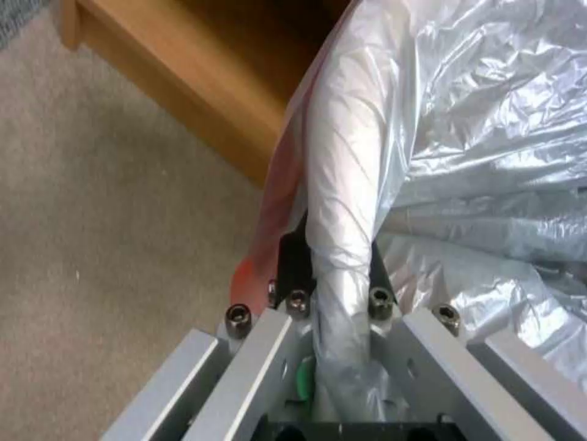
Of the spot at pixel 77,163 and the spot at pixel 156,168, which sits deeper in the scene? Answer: The spot at pixel 156,168
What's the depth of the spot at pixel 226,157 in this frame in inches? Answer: 16.3 inches
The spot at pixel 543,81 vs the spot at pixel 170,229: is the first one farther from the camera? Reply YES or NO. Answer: NO
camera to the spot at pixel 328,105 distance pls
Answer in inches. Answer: 4.3 inches
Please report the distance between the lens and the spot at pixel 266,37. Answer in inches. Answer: 16.9 inches
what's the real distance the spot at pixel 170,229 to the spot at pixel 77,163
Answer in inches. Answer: 4.2 inches
